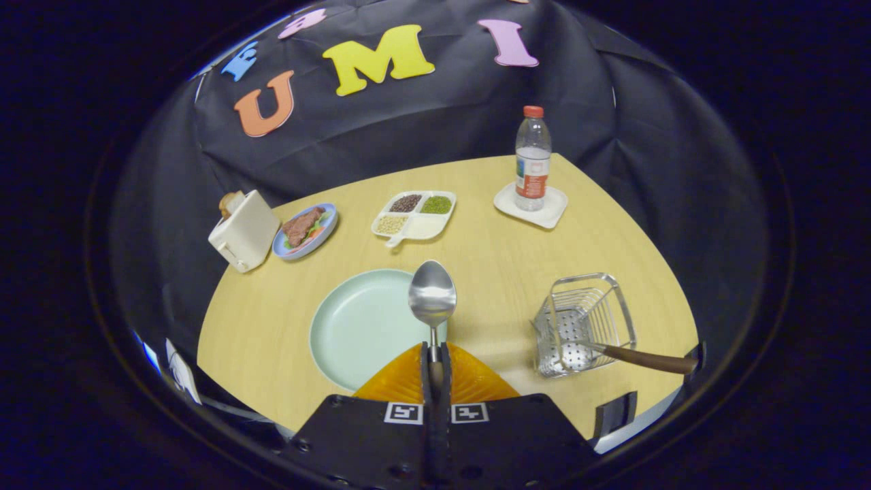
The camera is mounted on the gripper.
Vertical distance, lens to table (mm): 271
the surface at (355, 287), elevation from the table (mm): 16
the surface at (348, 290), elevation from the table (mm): 17
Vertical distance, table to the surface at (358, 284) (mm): 18
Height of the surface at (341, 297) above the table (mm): 16
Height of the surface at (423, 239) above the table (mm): 0
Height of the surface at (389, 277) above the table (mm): 18
